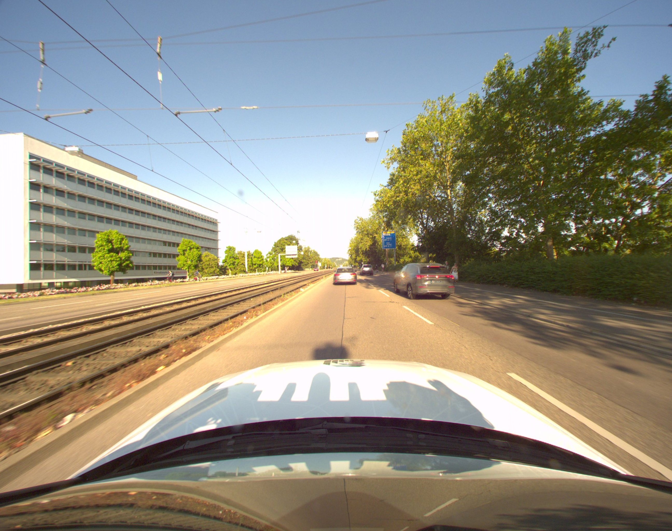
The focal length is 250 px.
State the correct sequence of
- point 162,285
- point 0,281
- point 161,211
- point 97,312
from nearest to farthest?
point 97,312
point 162,285
point 0,281
point 161,211

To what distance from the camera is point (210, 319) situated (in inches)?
334

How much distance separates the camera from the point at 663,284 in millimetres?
7661

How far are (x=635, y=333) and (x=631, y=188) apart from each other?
14386 millimetres

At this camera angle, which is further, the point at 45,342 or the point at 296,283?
the point at 296,283

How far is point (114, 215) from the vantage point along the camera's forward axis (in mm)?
57581

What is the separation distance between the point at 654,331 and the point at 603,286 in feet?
17.6

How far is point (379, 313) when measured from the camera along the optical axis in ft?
26.1

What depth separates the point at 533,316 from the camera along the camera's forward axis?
732 cm

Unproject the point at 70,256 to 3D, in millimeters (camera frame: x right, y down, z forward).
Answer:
(-51968, -1418, 48317)

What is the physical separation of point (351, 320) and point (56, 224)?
6446cm

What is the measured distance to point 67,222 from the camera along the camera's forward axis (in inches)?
1889

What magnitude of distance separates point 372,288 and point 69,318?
13528mm

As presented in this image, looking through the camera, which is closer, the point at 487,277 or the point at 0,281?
the point at 487,277

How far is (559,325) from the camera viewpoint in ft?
20.7

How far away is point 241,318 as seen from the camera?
7169mm

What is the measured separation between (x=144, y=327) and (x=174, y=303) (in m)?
5.35

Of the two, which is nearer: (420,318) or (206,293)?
(420,318)

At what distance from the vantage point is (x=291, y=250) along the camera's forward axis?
251 feet

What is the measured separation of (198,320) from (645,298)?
14488mm

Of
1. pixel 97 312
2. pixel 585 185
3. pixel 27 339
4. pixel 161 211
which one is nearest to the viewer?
pixel 27 339

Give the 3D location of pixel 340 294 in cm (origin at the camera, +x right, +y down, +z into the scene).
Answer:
(-2, 160, 1345)

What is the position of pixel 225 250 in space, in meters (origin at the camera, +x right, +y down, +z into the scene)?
(-24.73, -2.80, 53.77)
